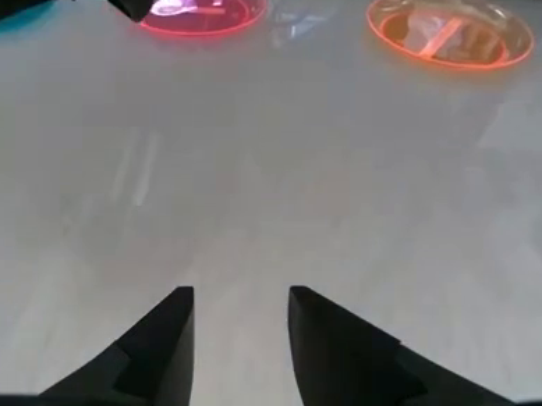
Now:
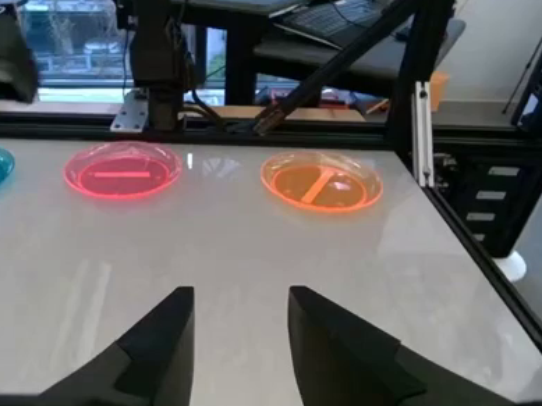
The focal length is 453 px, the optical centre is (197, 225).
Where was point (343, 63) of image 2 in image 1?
out of view
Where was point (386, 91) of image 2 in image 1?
out of view
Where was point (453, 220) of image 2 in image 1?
out of view
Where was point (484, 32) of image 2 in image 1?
out of view
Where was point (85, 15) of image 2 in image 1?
out of view
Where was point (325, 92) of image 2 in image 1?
out of view
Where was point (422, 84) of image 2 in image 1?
out of view
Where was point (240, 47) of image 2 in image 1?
out of view
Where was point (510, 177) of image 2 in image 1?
out of view
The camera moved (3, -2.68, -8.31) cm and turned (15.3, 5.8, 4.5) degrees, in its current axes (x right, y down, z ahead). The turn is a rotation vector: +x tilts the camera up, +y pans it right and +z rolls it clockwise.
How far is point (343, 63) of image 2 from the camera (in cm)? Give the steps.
In image 1: out of view, so can't triangulate
Depth: about 65.4 cm
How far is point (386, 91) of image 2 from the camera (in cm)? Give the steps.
In image 1: out of view, so can't triangulate
Depth: about 87.1 cm
